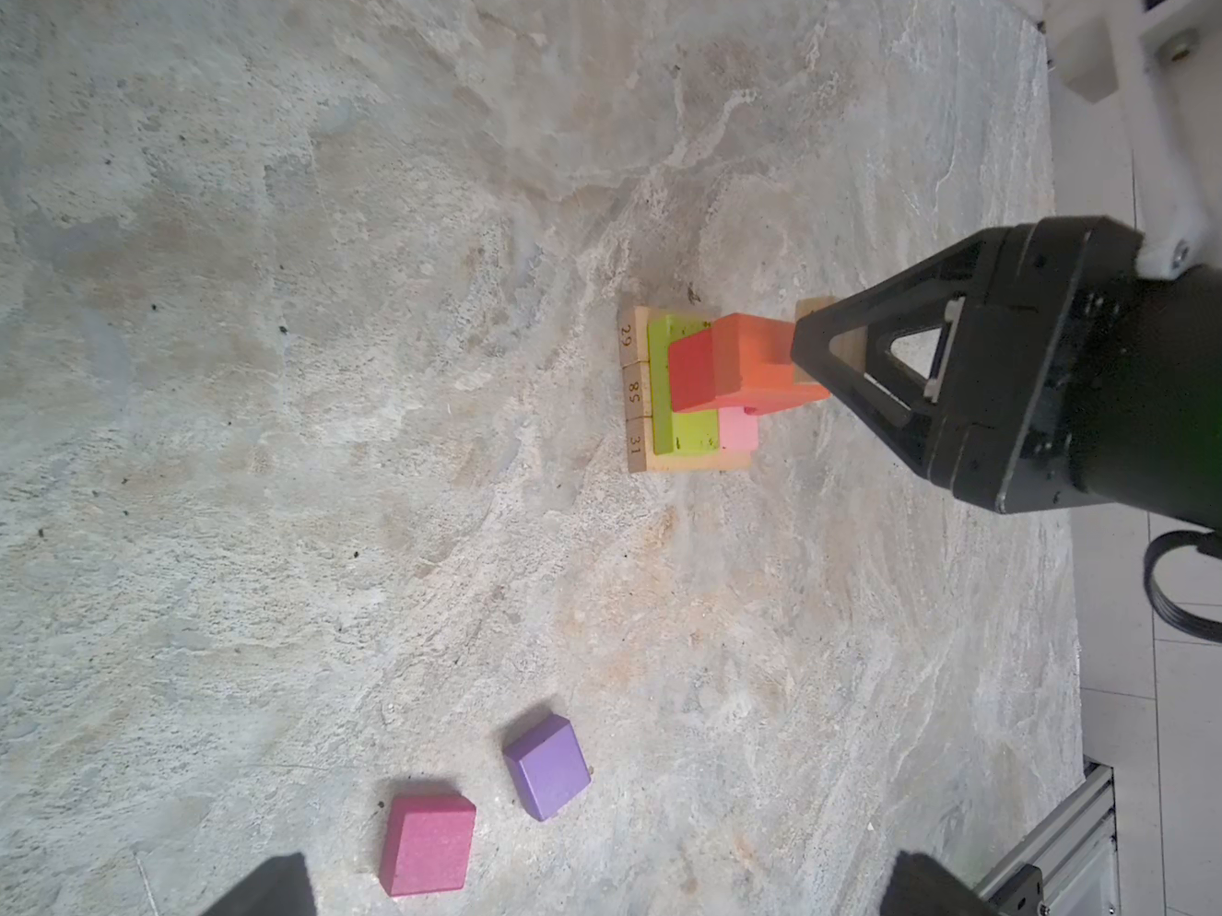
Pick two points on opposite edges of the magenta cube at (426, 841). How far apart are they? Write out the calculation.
Actual span ≈ 3.3 cm
Opposite edges: (384, 835), (470, 848)
Apparent span = √((470 − 384)² + (848 − 835)²) = 87 px
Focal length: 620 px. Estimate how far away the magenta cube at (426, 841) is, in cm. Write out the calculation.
Depth = focal length × actual span ÷ apparent span = 620 × 3.3 ÷ 87 = 23.5 cm
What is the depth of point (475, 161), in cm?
26.4
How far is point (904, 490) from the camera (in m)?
0.455
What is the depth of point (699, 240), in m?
0.339
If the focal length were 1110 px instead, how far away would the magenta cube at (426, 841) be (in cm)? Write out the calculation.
Depth = focal length × actual span ÷ apparent span = 1110 × 3.3 ÷ 87 = 42.1 cm
